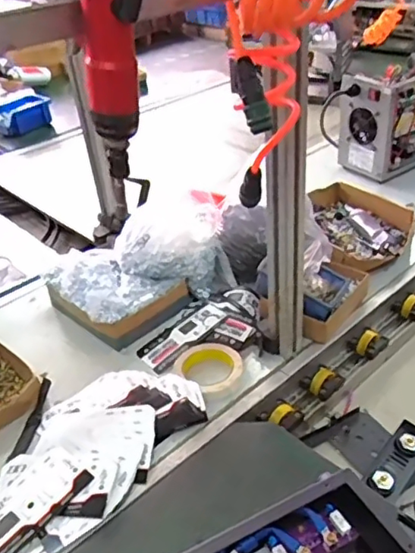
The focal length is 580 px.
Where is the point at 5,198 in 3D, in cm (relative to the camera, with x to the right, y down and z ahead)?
(-49.0, -18.4, 149.4)

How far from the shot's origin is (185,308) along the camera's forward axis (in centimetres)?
103.6

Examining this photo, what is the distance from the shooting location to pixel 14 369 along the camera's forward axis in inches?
36.08

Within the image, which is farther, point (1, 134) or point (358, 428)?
point (1, 134)

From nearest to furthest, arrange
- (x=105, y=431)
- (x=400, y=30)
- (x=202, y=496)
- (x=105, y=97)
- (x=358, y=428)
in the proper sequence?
(x=105, y=97), (x=202, y=496), (x=105, y=431), (x=358, y=428), (x=400, y=30)

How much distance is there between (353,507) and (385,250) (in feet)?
2.137

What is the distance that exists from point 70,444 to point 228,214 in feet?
1.692

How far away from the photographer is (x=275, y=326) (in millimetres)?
884

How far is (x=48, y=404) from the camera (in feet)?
2.868

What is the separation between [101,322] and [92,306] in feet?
0.096

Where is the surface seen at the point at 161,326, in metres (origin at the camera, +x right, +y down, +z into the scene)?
(-0.077, 0.088, 0.997)

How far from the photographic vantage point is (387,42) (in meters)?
2.170

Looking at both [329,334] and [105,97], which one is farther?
[329,334]

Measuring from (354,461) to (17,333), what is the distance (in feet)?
2.017

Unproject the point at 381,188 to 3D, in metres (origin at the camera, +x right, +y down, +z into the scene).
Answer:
(0.419, -0.209, 1.385)

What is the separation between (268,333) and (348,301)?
6.82 inches

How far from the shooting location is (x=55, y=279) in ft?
3.389

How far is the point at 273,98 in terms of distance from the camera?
674 millimetres

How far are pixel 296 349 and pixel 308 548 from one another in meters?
0.426

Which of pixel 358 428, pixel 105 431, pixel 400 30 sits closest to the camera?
pixel 105 431

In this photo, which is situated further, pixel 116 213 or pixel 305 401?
pixel 116 213

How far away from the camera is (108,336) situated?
940mm

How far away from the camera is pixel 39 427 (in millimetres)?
835
